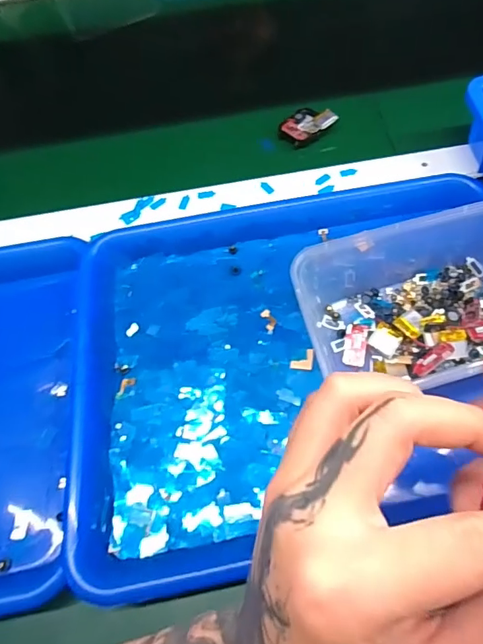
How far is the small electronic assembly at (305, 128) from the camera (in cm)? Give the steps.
Edge pixels: (286, 141), (329, 109)
True size ≈ 5.3 cm
Size in the image = √((329 - 286)² + (141 - 109)²) = 54 px
Focal length ≈ 470 px
Depth = focal length × true size / size in the image = 470 × 5.3 / 54 = 46.1 cm
